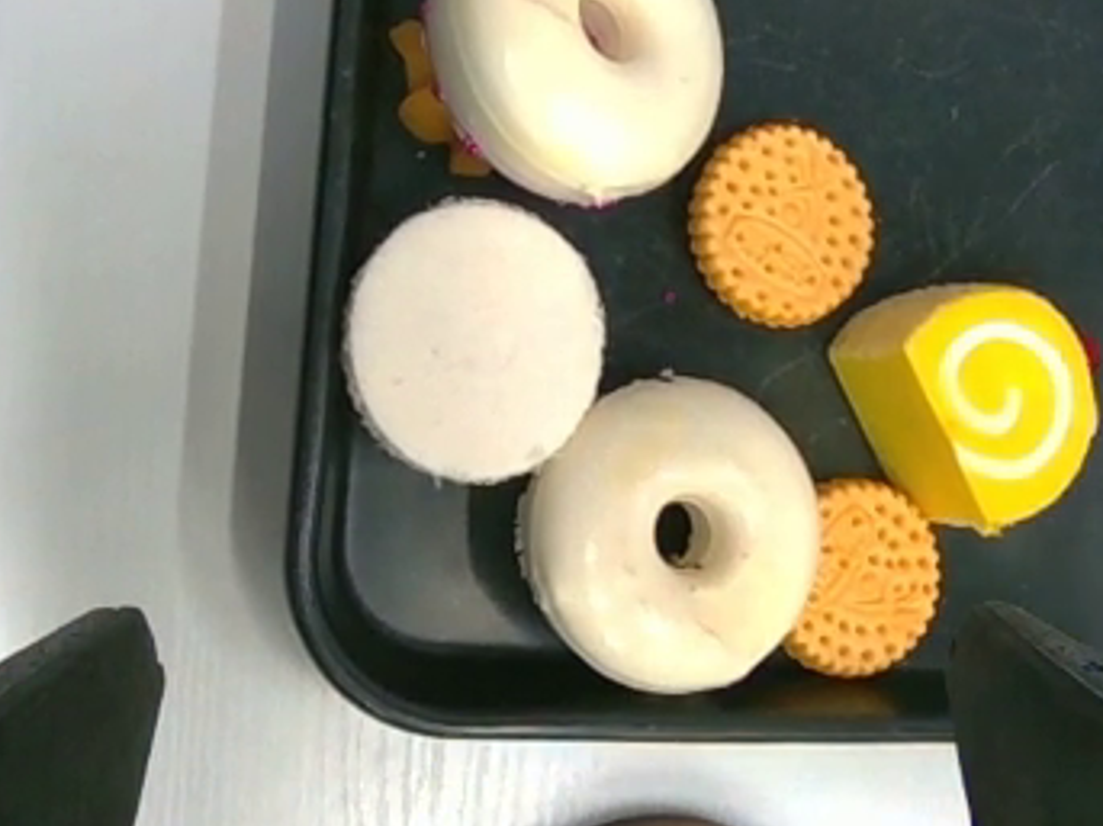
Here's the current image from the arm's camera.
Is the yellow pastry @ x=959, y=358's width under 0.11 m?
Yep.

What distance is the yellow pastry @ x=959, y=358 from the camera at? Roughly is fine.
Relative to the camera, the yellow pastry @ x=959, y=358 sits at a depth of 13 in.

